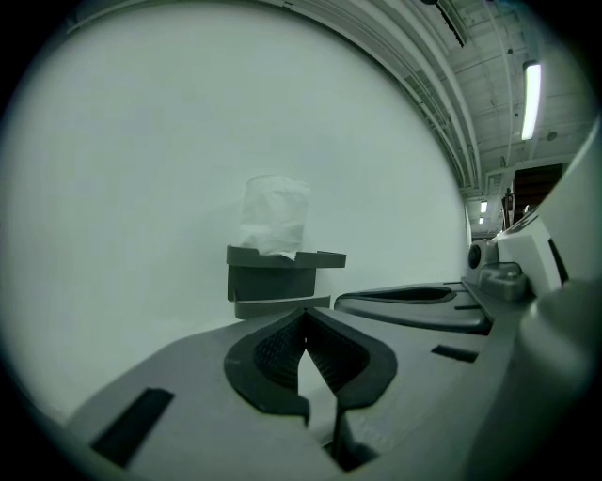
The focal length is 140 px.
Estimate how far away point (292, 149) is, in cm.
27.3
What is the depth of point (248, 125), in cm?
22.9
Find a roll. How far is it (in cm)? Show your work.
Position in the image: (274, 216)
Edge pixels: (266, 254), (281, 175)
Size in the image = √((281 - 266)² + (254 - 175)²) = 80 px
Real size ≈ 9.5 cm
Depth = focal length · real size / size in the image = 140 · 9.5 / 80 = 16.6 cm
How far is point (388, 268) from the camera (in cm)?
42.8
